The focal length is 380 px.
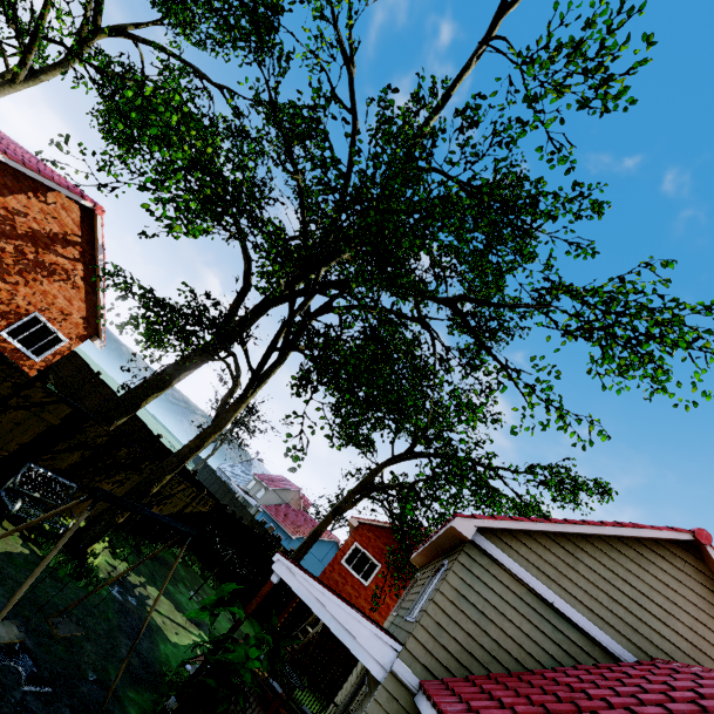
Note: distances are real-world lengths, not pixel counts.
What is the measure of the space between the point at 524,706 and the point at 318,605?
4.35 m

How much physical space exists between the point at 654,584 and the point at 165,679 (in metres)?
10.6

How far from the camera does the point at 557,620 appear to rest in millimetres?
7812

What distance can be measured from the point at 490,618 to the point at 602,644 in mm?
2217

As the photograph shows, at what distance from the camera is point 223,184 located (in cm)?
1173

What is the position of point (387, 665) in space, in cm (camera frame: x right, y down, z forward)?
(61, 611, 748)

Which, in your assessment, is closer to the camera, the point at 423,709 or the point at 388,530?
the point at 423,709

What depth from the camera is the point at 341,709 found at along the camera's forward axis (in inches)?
395

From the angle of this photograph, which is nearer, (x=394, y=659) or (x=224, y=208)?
(x=394, y=659)

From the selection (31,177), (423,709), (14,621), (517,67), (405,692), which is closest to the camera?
(14,621)

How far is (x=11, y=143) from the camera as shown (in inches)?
554

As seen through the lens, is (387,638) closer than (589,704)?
No

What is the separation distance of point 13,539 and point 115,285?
5.72 metres

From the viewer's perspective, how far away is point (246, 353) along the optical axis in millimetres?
11457

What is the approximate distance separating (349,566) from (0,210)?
75.5ft

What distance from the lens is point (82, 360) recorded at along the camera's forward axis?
24521mm

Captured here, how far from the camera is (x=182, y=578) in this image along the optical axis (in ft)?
46.3

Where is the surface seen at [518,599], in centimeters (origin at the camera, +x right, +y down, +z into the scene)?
(347, 519, 802)

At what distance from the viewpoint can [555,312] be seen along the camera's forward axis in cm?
1208

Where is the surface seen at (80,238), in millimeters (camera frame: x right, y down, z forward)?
(-10703, -4592, 14656)

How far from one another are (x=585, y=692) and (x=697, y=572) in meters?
5.01

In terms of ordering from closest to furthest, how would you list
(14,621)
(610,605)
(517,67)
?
(14,621) → (610,605) → (517,67)

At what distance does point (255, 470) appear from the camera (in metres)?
80.0
